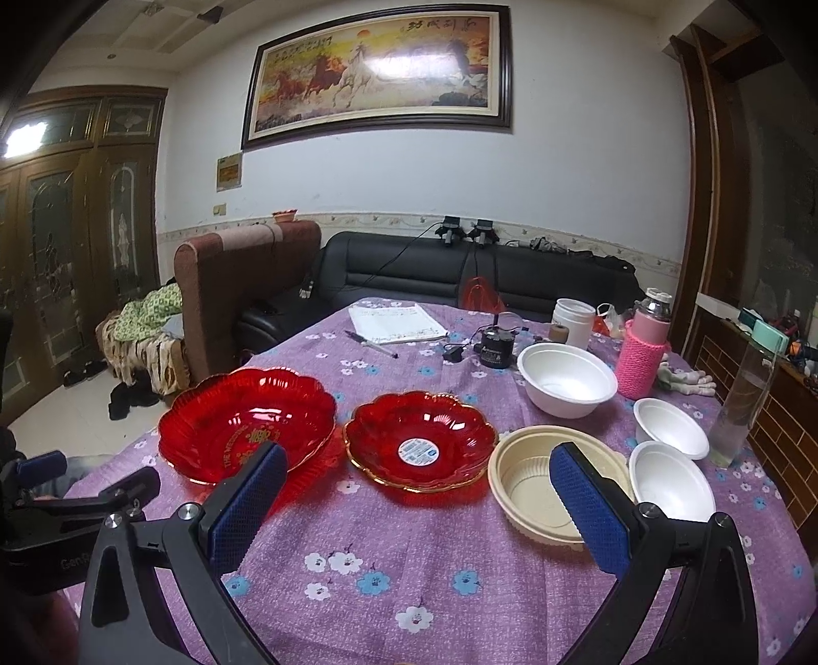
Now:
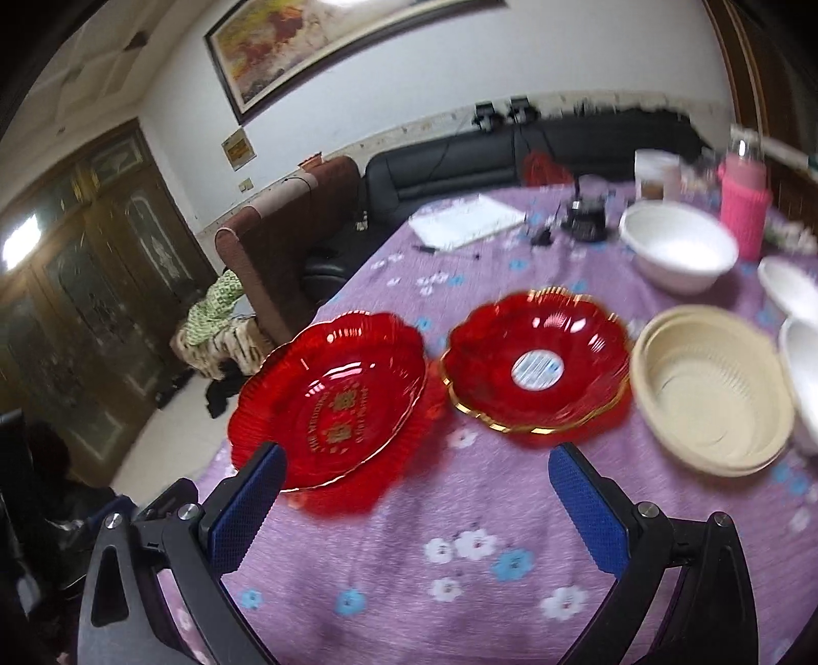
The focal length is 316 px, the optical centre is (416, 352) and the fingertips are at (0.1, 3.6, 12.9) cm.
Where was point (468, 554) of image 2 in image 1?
[339, 569]
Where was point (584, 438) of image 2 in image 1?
[444, 505]
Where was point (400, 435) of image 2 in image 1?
[301, 472]
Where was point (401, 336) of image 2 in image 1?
[318, 399]
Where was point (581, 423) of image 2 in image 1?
[443, 491]
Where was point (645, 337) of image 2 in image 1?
[507, 441]
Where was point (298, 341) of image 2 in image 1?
[234, 376]
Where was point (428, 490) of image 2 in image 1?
[314, 517]
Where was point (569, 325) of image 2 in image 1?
[452, 425]
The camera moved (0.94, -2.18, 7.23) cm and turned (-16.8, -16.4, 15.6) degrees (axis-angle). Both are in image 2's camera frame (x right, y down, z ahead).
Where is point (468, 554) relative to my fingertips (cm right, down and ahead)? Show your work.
Match in image 1: (339, 569)
Lens distortion: too large to triangulate
Estimated depth ≈ 16.3 cm
Right of the camera ≈ 3.2 cm
Down from the camera ≈ 12.3 cm
From the fingertips = (right, down, depth) − fingertips = (3.2, 12.3, 16.3) − (0.1, 3.6, 12.9) = (3.1, 8.7, 3.4) cm
Between the fingers? no
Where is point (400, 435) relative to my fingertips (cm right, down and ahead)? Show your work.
Match in image 1: (301, 472)
Lens distortion: too large to triangulate
Estimated depth ≈ 24.0 cm
Right of the camera = (x − centre x) × depth / focal length = (400 − 416) × 24.0 / 316 = -1.2 cm
Down from the camera = (y − centre y) × depth / focal length = (435 − 352) × 24.0 / 316 = 6.3 cm
From the fingertips = (right, down, depth) − fingertips = (-1.2, 6.3, 24.0) − (0.1, 3.6, 12.9) = (-1.3, 2.7, 11.1) cm
Between the fingers? no
